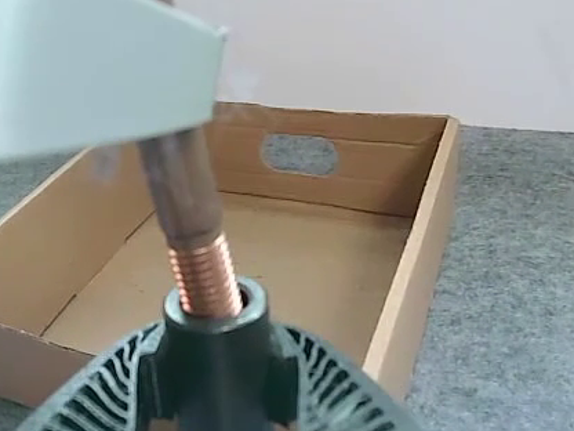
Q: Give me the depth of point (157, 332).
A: 11.4 cm
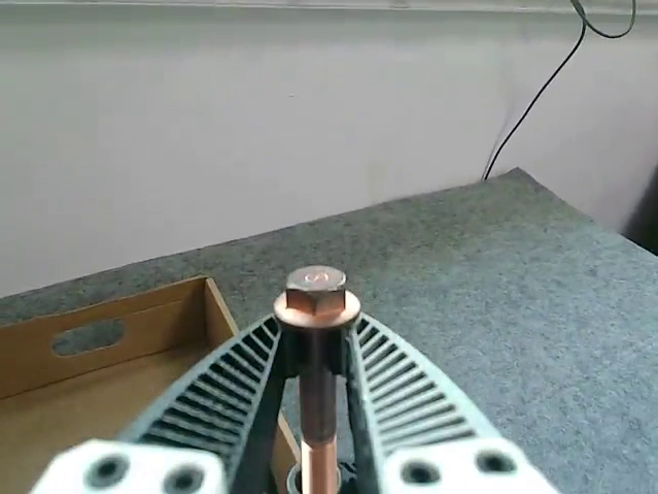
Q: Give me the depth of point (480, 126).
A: 61.5 cm
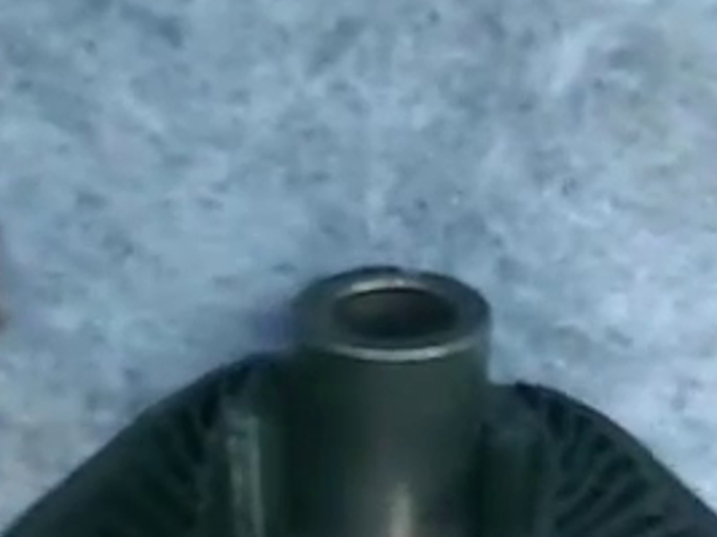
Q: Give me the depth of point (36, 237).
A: 11.4 cm
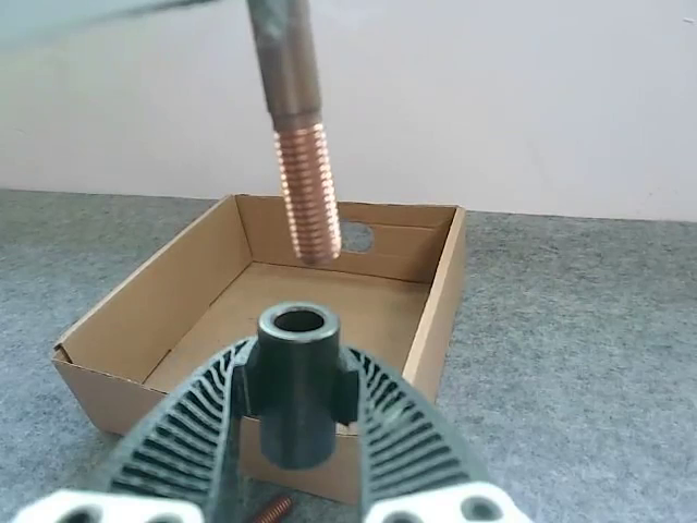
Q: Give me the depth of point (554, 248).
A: 39.3 cm
